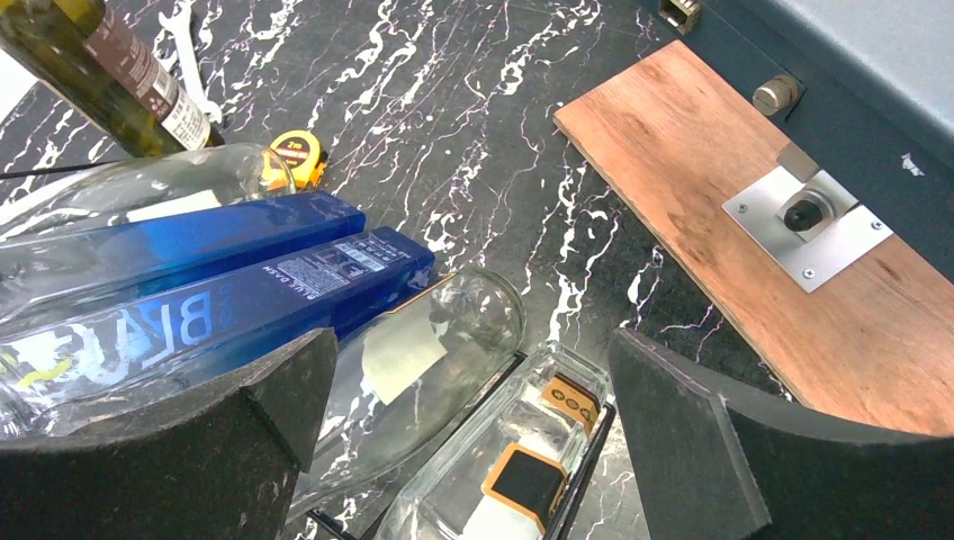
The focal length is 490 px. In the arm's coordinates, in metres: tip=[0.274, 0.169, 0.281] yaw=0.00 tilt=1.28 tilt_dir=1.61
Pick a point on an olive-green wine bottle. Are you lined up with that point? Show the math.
Olive-green wine bottle: at (68, 38)
Where the gripper would land if lowered straight down: (506, 409)
Gap right in the image ≈ -0.288 m
Gap up in the image ≈ 0.244 m
Image right, in the arm's axes = (cos(yaw), sin(yaw)) = (cos(0.00), sin(0.00)) = (1.000, 0.000)
Image up, in the arm's axes = (-sin(yaw), cos(yaw)) = (0.000, 1.000)
Move = gap right × image right + gap up × image up = -0.288 × (1.000, 0.000) + 0.244 × (0.000, 1.000) = (-0.288, 0.244) m
New position = tip + move = (0.274, 0.169) + (-0.288, 0.244) = (-0.014, 0.413) m
Distance to move = √((-0.288)² + 0.244²) = 0.377 m
Lined up (within 0.02 m)? 0.377 ≥ 0.02, so no
